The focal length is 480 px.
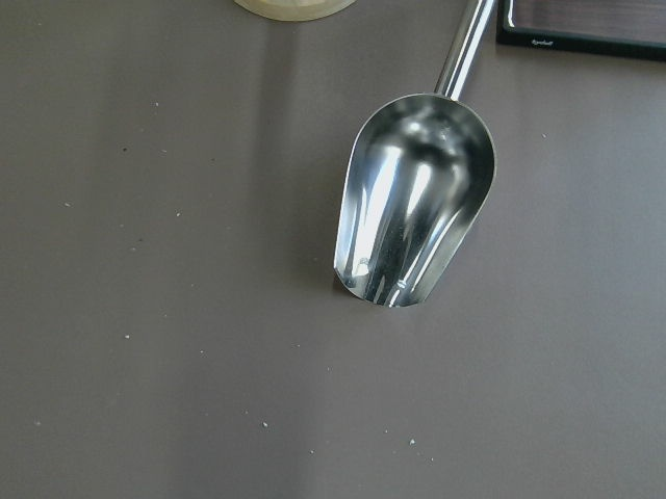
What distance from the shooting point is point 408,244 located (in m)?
0.34

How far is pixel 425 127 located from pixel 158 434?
286 mm

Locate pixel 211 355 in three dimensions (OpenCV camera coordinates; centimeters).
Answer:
(-8.8, 7.7, 34.6)

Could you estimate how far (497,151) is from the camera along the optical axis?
369 mm

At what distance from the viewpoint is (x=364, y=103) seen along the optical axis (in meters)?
0.38

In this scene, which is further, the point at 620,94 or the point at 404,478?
the point at 620,94

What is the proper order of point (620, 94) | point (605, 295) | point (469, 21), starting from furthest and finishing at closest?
1. point (620, 94)
2. point (605, 295)
3. point (469, 21)

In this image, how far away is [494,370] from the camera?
1.120ft

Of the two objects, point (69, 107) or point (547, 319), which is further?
point (69, 107)

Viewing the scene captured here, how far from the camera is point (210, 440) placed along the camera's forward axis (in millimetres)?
336

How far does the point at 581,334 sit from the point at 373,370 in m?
0.15

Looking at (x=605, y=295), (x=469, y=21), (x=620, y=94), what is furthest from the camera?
(x=620, y=94)

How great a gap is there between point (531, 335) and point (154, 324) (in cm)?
27.2

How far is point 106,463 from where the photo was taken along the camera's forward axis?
1.097ft

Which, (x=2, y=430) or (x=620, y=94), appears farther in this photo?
(x=620, y=94)

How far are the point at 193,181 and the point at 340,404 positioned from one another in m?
0.20

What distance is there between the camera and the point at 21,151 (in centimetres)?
37.4

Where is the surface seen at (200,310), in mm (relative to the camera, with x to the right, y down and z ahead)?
(-98, 46, 351)

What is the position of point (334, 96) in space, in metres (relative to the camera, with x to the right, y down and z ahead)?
(0.000, -0.120, 0.379)

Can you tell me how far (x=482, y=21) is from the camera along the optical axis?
0.33m

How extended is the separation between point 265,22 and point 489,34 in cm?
18.0

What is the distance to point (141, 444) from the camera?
0.34 meters

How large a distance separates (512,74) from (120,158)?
31.4cm
